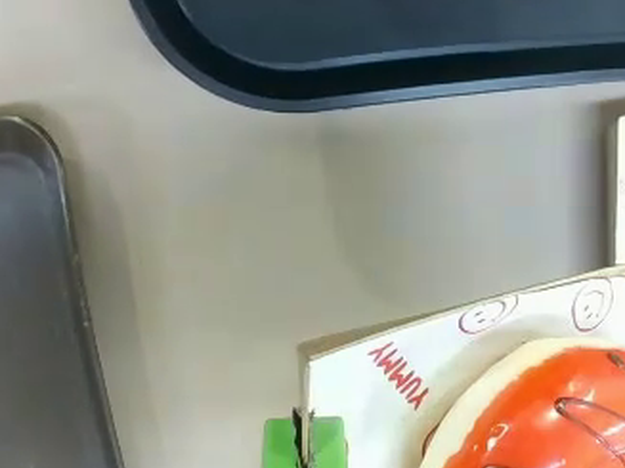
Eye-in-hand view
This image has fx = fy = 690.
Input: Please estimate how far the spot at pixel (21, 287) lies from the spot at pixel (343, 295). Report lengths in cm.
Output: Around 17.5 centimetres
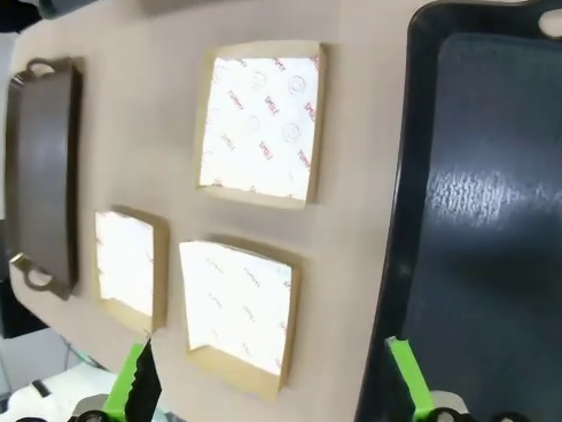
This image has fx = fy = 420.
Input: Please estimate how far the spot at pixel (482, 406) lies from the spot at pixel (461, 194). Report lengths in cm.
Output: Around 17.9 centimetres
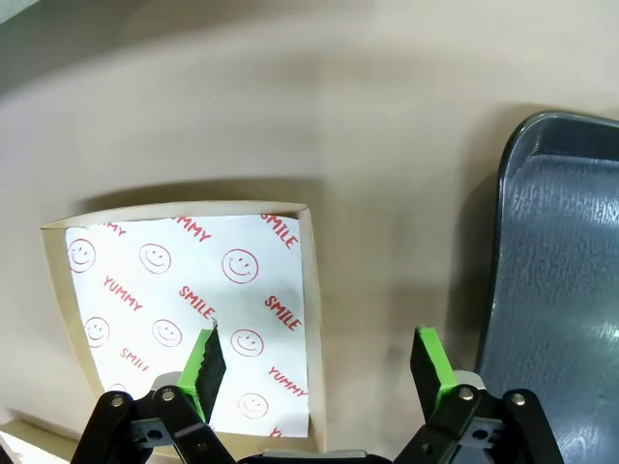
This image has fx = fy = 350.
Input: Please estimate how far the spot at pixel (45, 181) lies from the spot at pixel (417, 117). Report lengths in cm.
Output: Around 19.8 centimetres
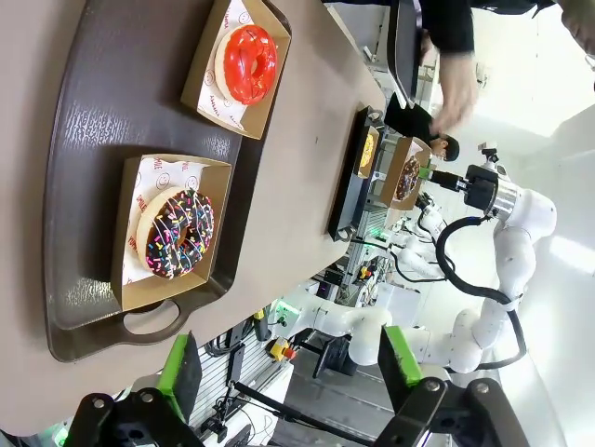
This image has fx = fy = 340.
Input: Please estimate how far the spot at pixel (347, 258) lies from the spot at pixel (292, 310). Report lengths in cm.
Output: Around 159.3 centimetres
